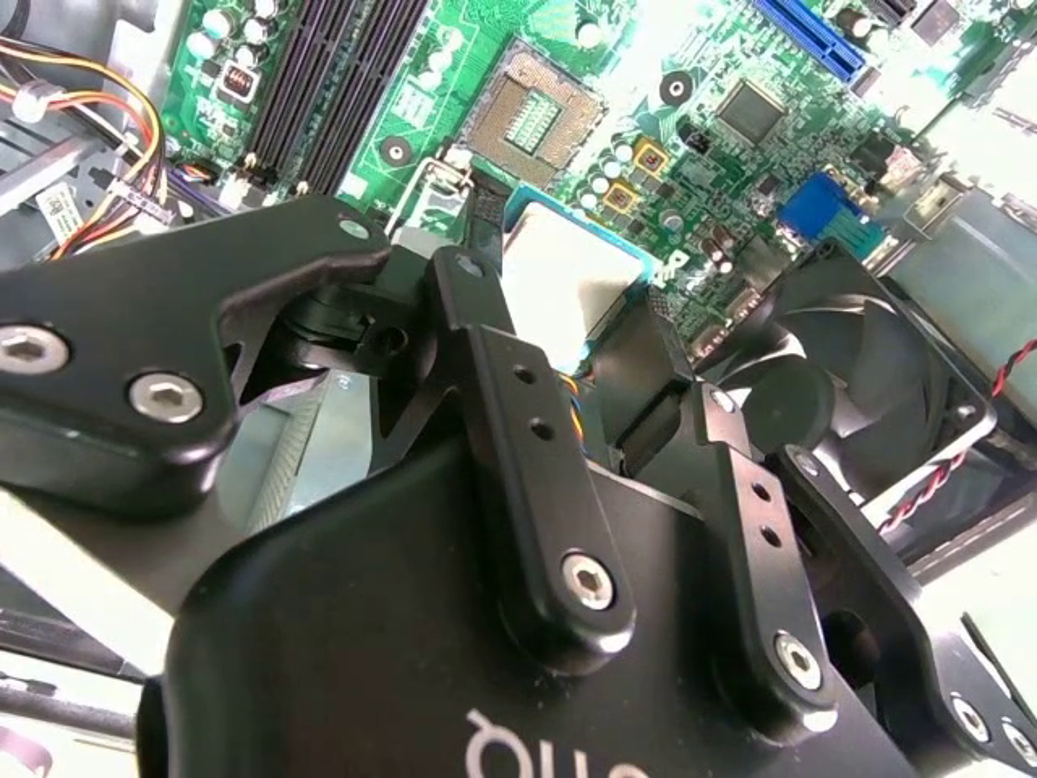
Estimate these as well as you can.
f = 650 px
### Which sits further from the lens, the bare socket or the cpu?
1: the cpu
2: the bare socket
2

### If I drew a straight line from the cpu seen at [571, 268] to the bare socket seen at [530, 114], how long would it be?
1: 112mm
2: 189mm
1

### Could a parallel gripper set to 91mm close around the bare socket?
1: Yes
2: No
1

